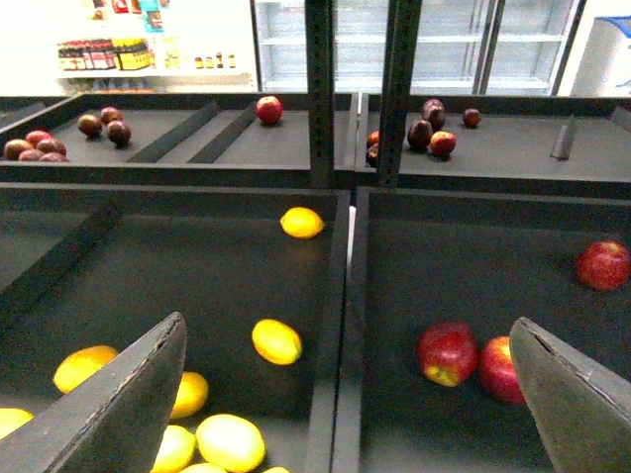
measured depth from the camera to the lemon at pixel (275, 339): 548 mm
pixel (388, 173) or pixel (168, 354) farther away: pixel (388, 173)
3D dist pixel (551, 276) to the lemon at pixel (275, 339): 527 mm
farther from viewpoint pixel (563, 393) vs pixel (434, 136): pixel (434, 136)
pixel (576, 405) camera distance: 78 mm
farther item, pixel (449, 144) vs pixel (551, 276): pixel (449, 144)
